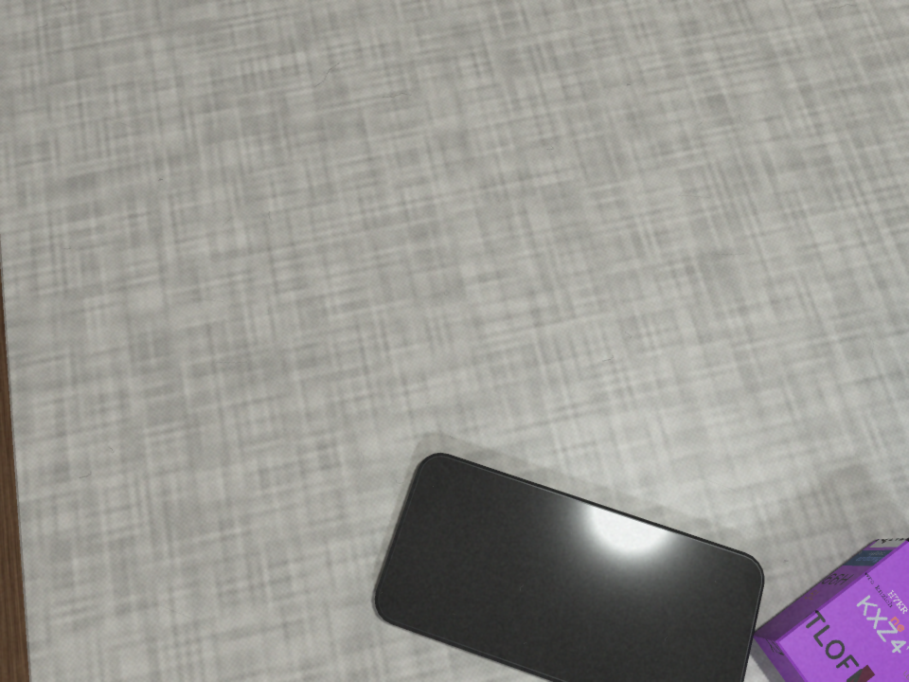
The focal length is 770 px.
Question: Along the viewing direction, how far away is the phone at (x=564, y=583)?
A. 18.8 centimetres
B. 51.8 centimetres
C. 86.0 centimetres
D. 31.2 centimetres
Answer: D. 31.2 centimetres

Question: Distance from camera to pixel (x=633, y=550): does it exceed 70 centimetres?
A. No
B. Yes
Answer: A. No

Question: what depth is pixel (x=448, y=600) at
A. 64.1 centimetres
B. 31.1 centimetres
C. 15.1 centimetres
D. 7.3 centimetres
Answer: B. 31.1 centimetres

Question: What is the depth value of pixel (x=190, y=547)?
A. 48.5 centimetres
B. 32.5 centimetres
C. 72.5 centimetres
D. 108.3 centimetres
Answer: B. 32.5 centimetres

